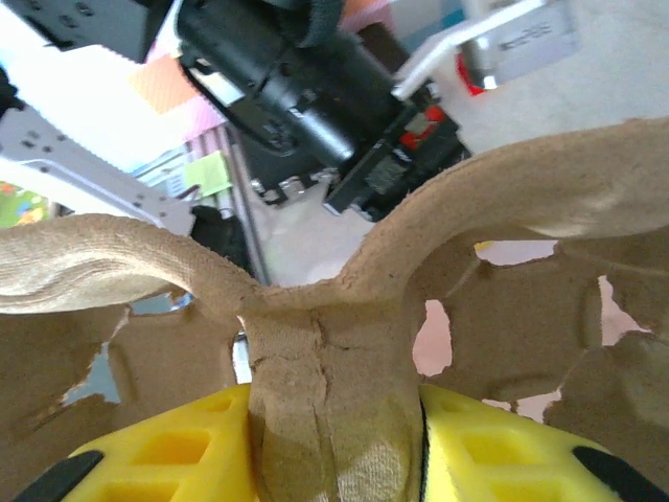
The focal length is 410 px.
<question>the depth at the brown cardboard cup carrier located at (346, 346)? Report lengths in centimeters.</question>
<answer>The brown cardboard cup carrier located at (346, 346) sits about 7.3 cm away.</answer>
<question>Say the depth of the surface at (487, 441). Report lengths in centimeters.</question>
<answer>7.0 cm or so.</answer>
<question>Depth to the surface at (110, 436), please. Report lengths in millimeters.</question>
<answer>68 mm from the camera.</answer>
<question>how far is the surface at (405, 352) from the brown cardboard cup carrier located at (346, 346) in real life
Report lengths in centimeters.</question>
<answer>Roughly 1.2 cm.</answer>
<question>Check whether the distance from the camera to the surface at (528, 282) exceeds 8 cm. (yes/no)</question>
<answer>Yes</answer>
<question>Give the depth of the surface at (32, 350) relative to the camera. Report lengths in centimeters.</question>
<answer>Depth: 10.2 cm.</answer>
